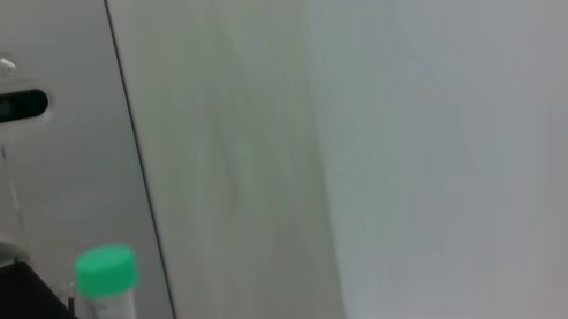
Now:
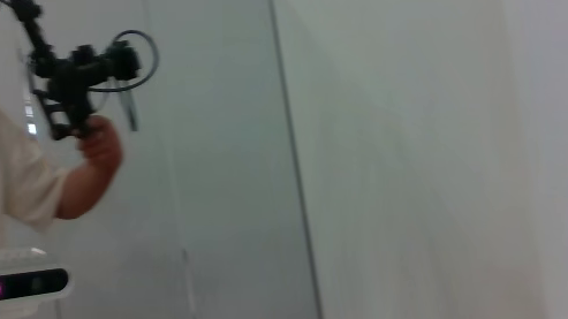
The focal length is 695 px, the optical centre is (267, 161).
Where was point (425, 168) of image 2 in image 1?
[234, 50]
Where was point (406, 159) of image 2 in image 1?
[217, 42]
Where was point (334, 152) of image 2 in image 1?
[151, 37]
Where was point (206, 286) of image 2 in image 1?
[28, 178]
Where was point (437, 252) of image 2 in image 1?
[248, 130]
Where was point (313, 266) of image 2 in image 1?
[139, 152]
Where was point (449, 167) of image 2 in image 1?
[255, 48]
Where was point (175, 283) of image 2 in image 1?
out of view
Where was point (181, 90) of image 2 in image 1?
out of view
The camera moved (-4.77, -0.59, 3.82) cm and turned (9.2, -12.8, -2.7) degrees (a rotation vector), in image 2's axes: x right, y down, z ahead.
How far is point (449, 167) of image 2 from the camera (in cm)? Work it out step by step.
Match in image 1: (255, 48)
Lens distortion: small
Corrected for the turn = (255, 48) rotated by (-9.2, 12.8, 2.7) degrees = (415, 163)
Parallax in x = 415 - 449 = -34 px
Pixels from centre = 415 - 267 = 148 px
Depth = (focal length * move right - pixels from centre * move ahead) / parallax = (695 * (-4.77) - 148 * 3.82) / (-34) = (-3315.15 - 565.36) / (-34) = -3880.51 / (-34) = 114.1 cm
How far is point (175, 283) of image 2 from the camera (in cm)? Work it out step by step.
Match in image 1: out of view, so can't triangulate
Depth ~ 171.5 cm
